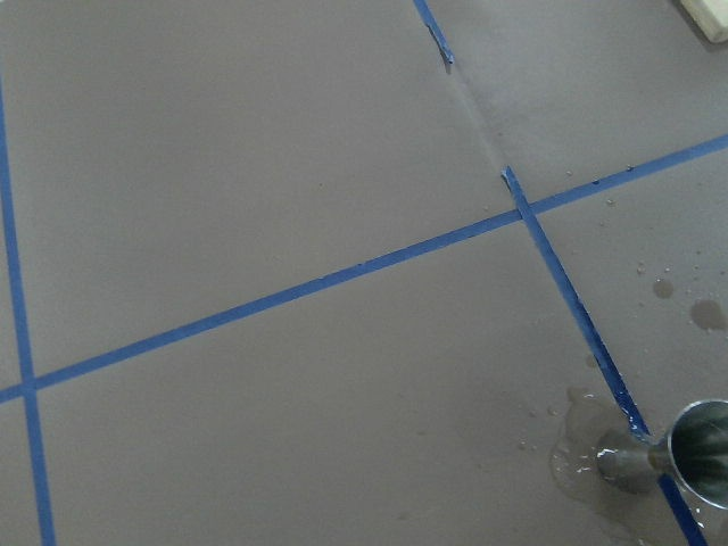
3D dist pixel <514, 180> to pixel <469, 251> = 7 cm
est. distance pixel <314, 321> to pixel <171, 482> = 15 cm
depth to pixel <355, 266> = 41 cm
